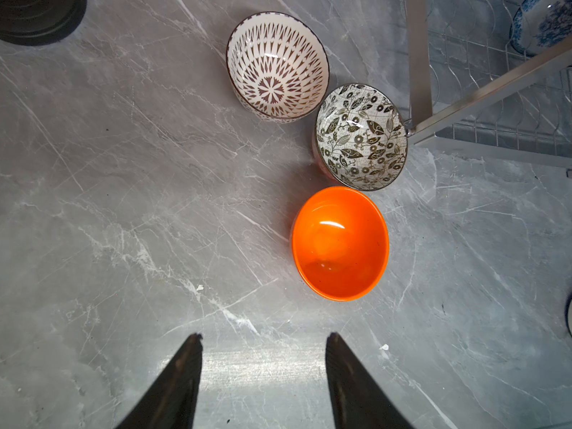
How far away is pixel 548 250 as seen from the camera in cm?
43.5

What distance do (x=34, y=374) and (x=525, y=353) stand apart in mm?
627

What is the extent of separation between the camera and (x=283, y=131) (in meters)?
0.310

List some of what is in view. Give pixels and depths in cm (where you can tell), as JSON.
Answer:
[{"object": "wire rack", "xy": [418, 55]}, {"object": "marbled table", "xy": [78, 185], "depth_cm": 23.4}]

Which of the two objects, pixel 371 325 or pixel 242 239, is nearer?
pixel 242 239

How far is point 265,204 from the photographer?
29.4 cm

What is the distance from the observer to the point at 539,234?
0.433 m

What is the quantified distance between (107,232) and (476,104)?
379mm

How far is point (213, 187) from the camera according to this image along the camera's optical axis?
0.277 meters

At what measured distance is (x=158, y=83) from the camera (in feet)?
0.879

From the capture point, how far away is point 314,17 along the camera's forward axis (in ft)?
1.117

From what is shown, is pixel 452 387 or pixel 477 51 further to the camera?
pixel 477 51

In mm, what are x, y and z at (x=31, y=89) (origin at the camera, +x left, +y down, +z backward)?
(267, -122, -228)

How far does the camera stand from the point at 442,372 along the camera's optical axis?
13.83 inches

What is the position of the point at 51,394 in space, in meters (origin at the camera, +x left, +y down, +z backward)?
(0.225, 0.161, -0.214)

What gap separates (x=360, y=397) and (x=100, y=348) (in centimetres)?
27.5

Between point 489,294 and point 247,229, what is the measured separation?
1.226 ft

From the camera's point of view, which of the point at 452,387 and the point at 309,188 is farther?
the point at 452,387
